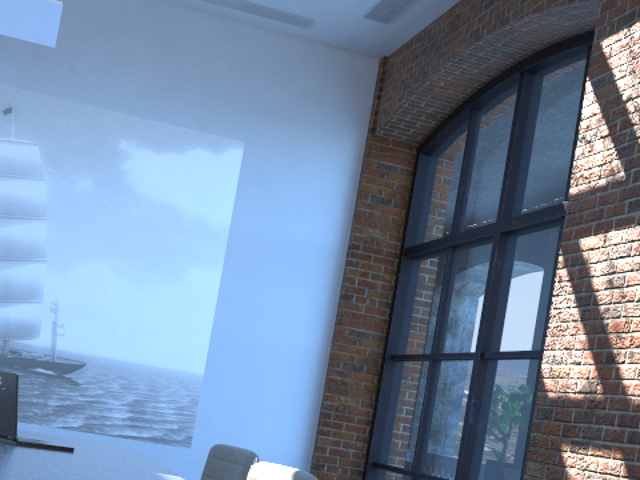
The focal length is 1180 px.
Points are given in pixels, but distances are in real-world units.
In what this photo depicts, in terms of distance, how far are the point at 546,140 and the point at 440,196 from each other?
5.61 ft

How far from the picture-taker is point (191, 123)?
29.6 feet

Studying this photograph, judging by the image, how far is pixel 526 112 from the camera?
7.62 m

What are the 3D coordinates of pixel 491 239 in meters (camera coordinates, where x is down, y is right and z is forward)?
(0.00, 1.13, 7.76)

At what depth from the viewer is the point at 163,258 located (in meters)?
8.85

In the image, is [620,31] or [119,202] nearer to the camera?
[620,31]

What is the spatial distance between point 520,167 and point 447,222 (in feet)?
3.87

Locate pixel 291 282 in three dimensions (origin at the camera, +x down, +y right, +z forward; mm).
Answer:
(325, -219, 9101)

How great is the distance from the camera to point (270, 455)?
8.91 metres

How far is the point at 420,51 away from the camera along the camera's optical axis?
28.2 ft

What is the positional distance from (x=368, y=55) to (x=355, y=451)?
3095mm

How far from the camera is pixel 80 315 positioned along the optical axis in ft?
28.4

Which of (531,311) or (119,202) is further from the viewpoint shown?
(119,202)

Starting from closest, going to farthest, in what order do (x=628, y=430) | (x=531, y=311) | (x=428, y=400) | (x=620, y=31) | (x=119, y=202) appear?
(x=628, y=430), (x=620, y=31), (x=531, y=311), (x=428, y=400), (x=119, y=202)

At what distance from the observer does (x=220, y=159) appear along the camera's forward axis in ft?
29.7

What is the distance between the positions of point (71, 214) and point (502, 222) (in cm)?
320

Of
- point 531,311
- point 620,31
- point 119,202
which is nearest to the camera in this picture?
point 620,31

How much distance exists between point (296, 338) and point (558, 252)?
2.92 metres

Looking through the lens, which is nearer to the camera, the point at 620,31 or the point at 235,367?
the point at 620,31

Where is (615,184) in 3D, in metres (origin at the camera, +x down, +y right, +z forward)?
(-0.24, 1.31, 5.26)

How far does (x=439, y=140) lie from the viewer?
9.06 m

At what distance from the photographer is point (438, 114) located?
29.0 feet

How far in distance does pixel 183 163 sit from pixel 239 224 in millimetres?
616
